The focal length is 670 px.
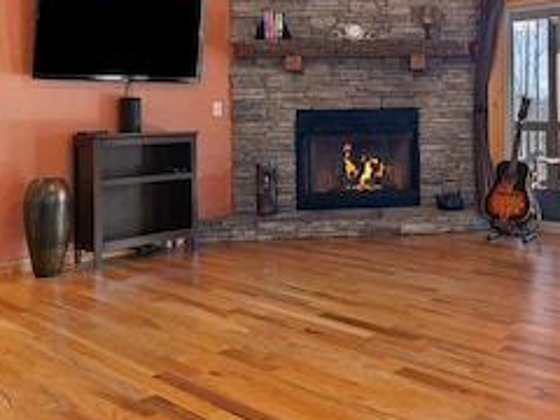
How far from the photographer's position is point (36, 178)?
5264mm

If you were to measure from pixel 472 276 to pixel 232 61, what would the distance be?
9.91 ft

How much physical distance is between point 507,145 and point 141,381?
4088 mm

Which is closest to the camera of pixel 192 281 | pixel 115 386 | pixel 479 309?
pixel 115 386

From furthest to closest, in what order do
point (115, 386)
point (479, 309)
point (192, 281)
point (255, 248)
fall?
point (255, 248) → point (192, 281) → point (479, 309) → point (115, 386)

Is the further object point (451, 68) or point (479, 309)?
point (451, 68)

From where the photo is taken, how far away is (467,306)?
3642mm

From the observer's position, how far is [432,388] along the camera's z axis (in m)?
2.65

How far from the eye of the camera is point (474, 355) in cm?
293

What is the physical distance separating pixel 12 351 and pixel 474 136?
4003 mm

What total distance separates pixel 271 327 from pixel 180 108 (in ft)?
9.27

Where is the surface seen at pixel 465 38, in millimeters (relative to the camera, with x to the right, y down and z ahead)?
(1686, -1564, 5823)

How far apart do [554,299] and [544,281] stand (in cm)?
43

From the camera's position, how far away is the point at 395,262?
480 cm

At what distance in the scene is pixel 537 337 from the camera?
3083mm

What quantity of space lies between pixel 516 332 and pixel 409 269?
144 cm

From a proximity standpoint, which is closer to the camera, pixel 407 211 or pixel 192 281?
pixel 192 281

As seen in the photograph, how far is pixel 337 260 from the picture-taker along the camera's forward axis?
4988mm

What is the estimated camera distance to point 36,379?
10.4 ft

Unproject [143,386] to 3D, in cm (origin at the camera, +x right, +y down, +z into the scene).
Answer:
(-49, 66, 297)

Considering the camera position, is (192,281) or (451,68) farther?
(451,68)

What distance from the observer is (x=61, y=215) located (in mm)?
5017

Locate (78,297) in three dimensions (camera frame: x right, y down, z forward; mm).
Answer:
(-1108, 471, 4463)
